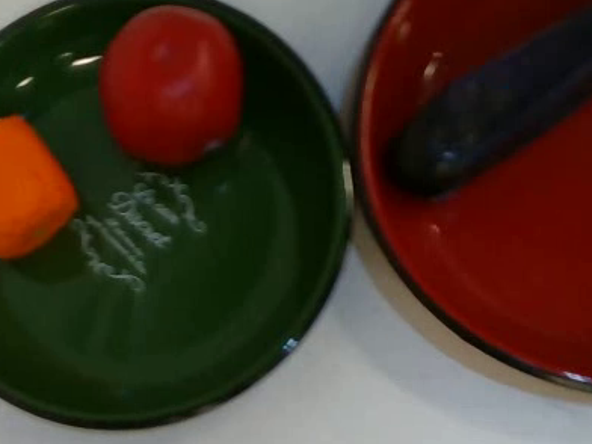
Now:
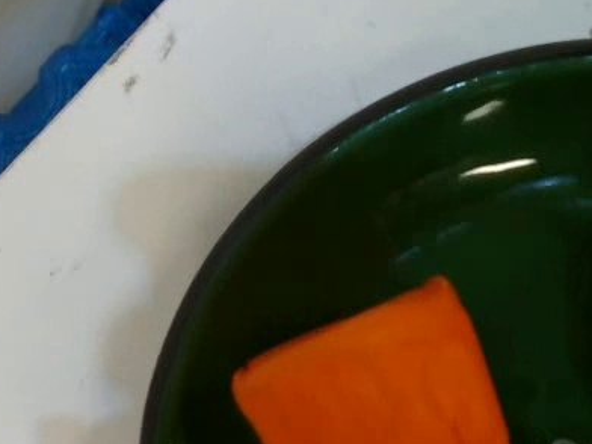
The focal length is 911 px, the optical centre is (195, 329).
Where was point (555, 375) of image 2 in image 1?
[105, 164]
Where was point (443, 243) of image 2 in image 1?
[35, 120]
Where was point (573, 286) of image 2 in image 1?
[100, 120]
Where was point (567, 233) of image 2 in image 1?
[90, 97]
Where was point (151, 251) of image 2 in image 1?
out of view
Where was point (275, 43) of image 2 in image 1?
out of view
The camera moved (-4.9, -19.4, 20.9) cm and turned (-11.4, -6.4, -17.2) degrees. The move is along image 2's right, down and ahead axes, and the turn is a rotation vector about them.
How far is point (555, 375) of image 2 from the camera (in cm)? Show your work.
In image 1: (105, 164)
Lens distortion: small
With the camera's turn undone = (105, 164) rotated by (11.4, 6.4, 17.2) degrees = (288, -35)
Disparity in y = -35 - 375 = -410 px
Pixels from centre = -35 - 329 = -364 px
Depth = (focal length · move down - pixels from centre · move ahead) / disparity = (911 · (-19.4) - (-364) · 20.9) / (-410) = (-17673.4 - (-7607.6)) / (-410) = -10065.8 / (-410) = 24.6 cm
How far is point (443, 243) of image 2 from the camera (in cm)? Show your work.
In image 1: (35, 120)
Lens distortion: small
With the camera's turn undone = (35, 120) rotated by (11.4, 6.4, 17.2) degrees = (230, -103)
Disparity in y = -103 - 243 = -346 px
Pixels from centre = -103 - 329 = -432 px
Depth = (focal length · move down - pixels from centre · move ahead) / disparity = (911 · (-19.4) - (-432) · 20.9) / (-346) = (-17673.4 - (-9028.8)) / (-346) = -8644.6 / (-346) = 25.0 cm
